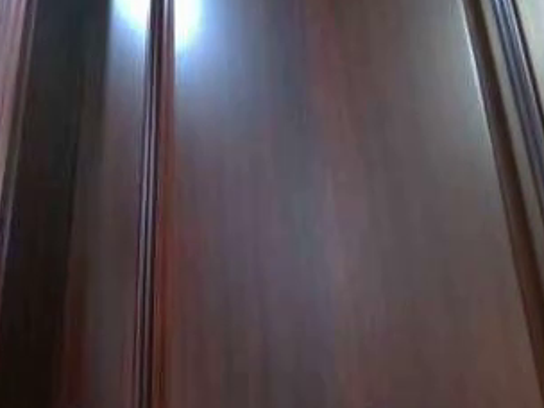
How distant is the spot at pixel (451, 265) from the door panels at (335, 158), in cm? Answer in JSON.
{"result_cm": 15.0}
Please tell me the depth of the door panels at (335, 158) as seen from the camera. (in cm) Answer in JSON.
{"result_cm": 63.1}
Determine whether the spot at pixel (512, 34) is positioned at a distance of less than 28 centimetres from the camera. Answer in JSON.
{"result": false}
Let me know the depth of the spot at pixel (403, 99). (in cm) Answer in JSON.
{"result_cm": 62.5}
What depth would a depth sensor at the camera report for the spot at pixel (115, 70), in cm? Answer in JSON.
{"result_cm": 80.5}
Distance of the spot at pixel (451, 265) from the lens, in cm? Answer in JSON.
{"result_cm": 54.3}
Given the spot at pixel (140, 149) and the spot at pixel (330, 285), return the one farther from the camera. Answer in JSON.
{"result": "spot at pixel (140, 149)"}
